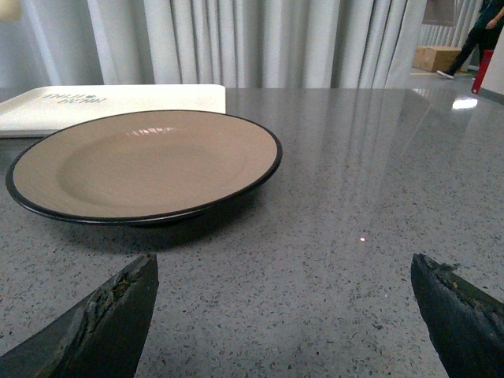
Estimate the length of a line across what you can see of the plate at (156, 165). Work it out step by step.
Physical size ≈ 20.5 cm
Edge pixels: (6, 177), (281, 158)
Size in the image = sqrt((281 - 6)^2 + (177 - 158)^2) = 276 px
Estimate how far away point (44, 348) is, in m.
0.061
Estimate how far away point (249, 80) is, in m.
0.693
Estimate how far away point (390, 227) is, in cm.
26.0
